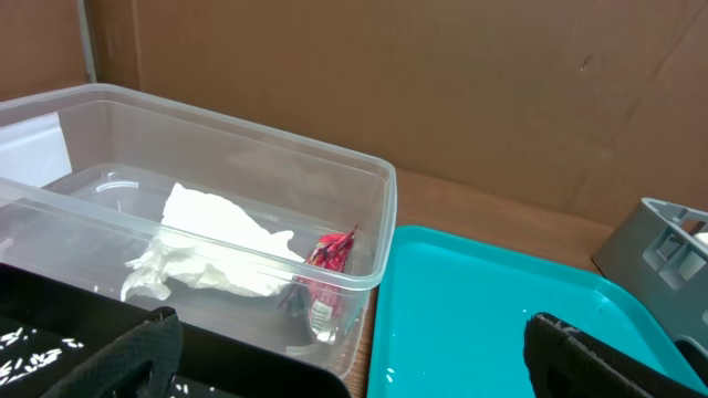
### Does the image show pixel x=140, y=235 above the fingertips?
yes

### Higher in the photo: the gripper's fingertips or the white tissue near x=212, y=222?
the white tissue near x=212, y=222

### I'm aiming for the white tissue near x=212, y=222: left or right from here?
left

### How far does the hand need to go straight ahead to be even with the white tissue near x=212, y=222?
approximately 20.4 centimetres

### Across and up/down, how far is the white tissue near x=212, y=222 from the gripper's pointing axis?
12.5 centimetres to the left and 8.5 centimetres down

